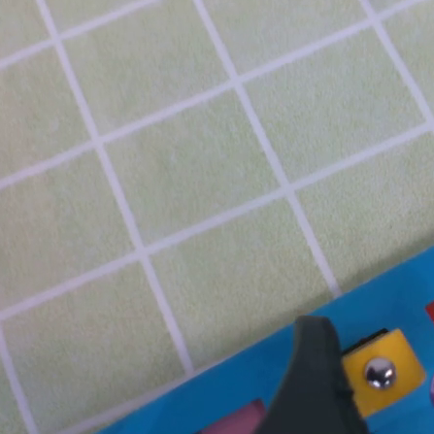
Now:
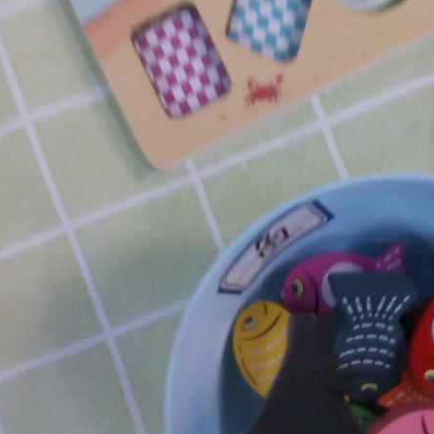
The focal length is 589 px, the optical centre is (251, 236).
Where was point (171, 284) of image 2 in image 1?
out of view
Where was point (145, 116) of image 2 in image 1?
out of view
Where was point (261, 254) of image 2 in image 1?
out of view
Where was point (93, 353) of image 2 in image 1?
out of view
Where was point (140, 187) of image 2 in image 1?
out of view
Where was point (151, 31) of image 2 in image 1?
out of view
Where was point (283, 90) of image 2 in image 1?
out of view
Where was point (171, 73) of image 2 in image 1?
out of view
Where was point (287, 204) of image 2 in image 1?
out of view
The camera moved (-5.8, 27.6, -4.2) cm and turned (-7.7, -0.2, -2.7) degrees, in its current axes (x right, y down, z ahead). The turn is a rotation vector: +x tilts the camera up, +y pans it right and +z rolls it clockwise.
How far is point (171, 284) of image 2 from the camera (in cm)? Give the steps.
In image 1: out of view, so can't triangulate
Depth ≈ 20.6 cm
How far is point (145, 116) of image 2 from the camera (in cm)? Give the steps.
In image 1: out of view, so can't triangulate
Depth ≈ 20.8 cm
